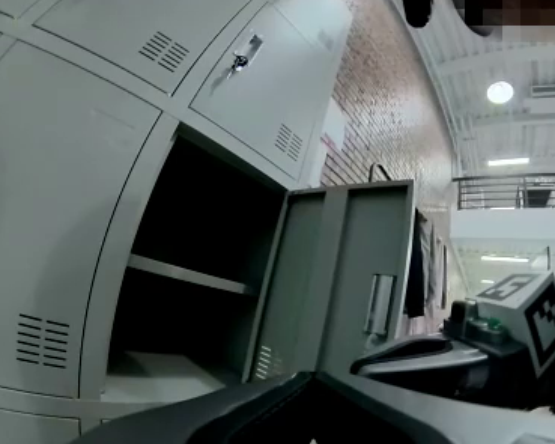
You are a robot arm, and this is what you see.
locker door in frame	Yes
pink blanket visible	No
the spot at pixel <424, 256> observed depth	46 inches
